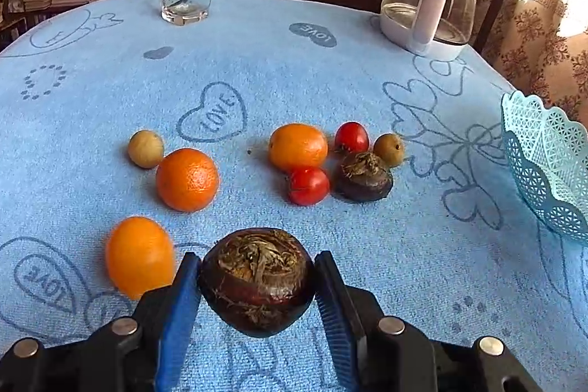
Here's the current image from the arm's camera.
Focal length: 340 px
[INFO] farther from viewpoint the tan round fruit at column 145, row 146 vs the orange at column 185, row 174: the tan round fruit
